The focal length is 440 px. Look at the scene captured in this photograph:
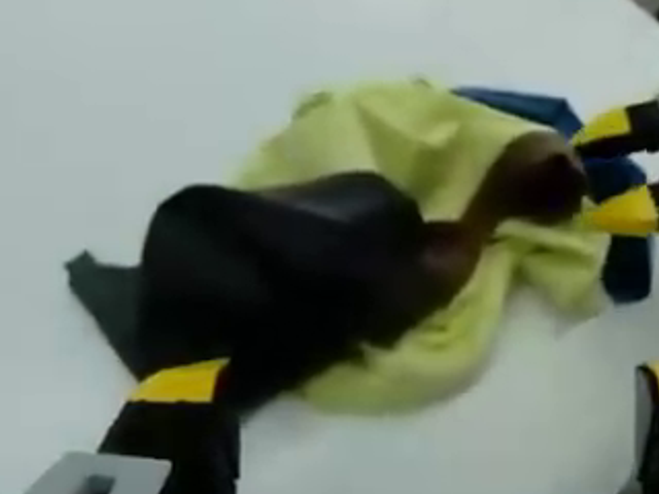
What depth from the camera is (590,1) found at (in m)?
0.52

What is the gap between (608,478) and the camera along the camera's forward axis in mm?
179

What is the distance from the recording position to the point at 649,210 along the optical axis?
178 mm

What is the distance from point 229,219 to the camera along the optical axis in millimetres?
143

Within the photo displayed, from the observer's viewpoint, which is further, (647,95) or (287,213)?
(647,95)

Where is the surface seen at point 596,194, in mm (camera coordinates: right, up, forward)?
(190, 34, 270)

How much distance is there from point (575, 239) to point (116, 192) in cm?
26.9

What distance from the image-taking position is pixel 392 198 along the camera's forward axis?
0.16 metres

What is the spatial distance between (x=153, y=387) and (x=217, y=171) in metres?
0.19

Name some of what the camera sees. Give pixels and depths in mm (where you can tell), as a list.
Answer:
- white table [5, 93]
- garment [375, 227]: 157 mm

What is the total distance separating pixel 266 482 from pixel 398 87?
206 mm

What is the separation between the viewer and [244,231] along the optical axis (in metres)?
0.14

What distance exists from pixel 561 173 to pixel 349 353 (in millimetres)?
136

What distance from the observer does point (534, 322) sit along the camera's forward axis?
0.23 meters

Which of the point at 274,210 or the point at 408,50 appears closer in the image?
the point at 274,210

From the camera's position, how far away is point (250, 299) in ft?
0.49

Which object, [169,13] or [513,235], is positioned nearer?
[513,235]

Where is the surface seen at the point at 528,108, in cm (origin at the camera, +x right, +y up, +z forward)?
(14.8, 10.4, 29.4)
